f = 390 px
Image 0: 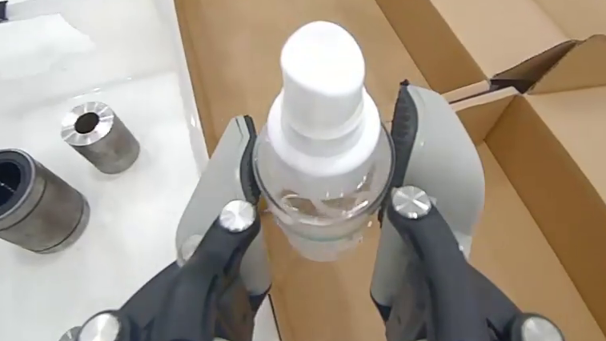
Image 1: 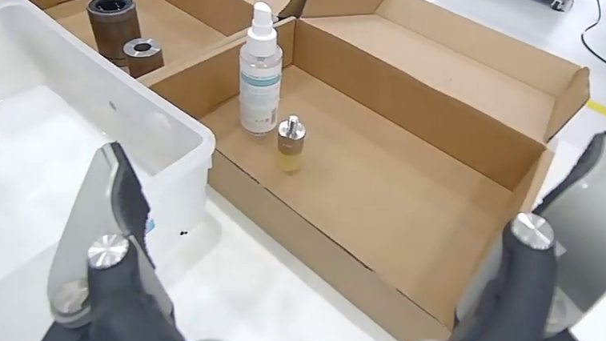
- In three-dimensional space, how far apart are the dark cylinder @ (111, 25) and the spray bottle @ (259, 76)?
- about 20.2 cm
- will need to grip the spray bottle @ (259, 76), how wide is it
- about 3.9 cm
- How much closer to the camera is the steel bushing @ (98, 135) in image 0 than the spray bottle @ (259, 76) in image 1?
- 8.8 cm
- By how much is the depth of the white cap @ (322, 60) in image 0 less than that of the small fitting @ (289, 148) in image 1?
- 28.5 cm
